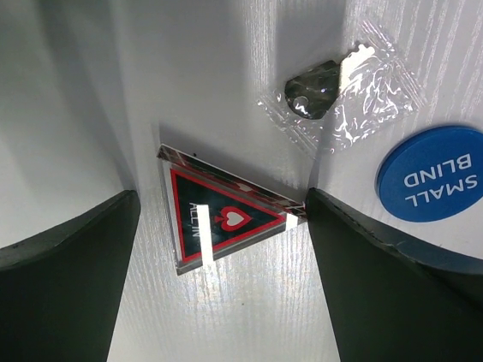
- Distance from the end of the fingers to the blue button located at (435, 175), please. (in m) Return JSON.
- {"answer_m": 0.091}
